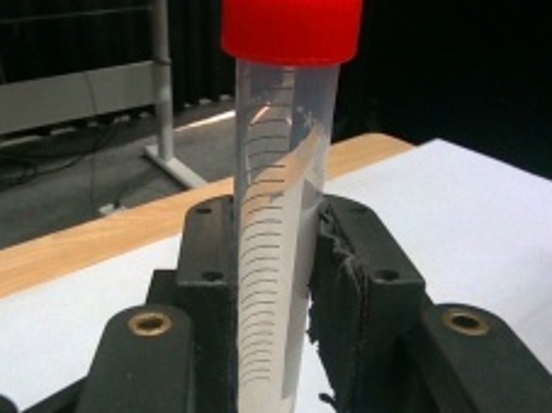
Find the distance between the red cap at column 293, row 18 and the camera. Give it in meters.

Approx. 0.068 m.

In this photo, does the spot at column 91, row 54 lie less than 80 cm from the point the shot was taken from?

No.

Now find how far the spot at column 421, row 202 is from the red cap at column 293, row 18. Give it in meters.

Approx. 0.509 m.

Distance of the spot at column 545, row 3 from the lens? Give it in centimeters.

Approx. 100.9 cm.

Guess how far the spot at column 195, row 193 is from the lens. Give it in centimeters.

Approx. 58.5 cm.

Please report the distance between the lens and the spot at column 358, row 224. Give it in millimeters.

Approx. 91 mm.

